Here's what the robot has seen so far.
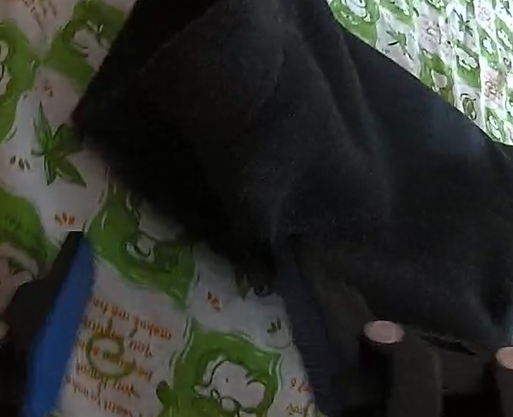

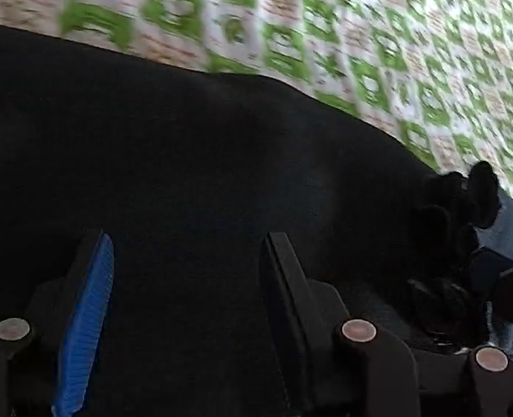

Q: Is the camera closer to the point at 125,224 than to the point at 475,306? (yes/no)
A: yes
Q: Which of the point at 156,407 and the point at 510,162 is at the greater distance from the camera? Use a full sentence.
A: Between the point at 156,407 and the point at 510,162, the more distant from the lens is the point at 510,162.
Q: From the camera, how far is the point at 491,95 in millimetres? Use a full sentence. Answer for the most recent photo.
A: The distance from the camera to the point at 491,95 is 492 mm.
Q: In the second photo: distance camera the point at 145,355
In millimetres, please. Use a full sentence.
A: Along the camera's viewing axis, the point at 145,355 is 144 mm out.
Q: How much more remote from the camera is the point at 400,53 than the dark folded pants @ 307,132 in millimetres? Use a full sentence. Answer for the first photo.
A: The offset in depth of the point at 400,53 relative to the dark folded pants @ 307,132 is 138 mm.
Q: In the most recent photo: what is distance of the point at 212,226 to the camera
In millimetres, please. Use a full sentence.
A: The point at 212,226 has a depth from the camera of 172 mm.
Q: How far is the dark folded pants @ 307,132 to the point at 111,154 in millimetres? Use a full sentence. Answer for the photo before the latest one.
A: The estimated distance from the point at 111,154 to the dark folded pants @ 307,132 is 65 mm.
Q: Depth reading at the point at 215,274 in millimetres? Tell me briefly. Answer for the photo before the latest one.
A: The point at 215,274 sits 158 mm from the camera.
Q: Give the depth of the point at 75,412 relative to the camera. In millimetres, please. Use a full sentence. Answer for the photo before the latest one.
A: The range from the camera to the point at 75,412 is 118 mm.
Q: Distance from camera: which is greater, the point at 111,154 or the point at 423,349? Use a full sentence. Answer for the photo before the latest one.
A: Comparing the point at 423,349 and the point at 111,154, the more distant object is the point at 111,154.
